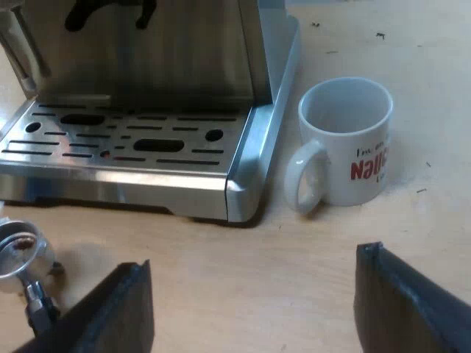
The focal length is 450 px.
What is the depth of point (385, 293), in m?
0.098
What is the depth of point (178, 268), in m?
0.426
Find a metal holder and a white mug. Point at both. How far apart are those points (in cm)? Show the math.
Metal holder: pixel (22, 257), depth ≈ 41.0 cm
White mug: pixel (346, 144), depth ≈ 38.2 cm
Gap in the image plane ≈ 30.4 cm
Depth gap = 41.0 - 38.2 = 2.8 cm
Straight-line distance = √(gap in the image plane² + depth gap²) = √(30.4² + 2.8²) = 30.5 cm
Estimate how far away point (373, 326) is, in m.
0.106
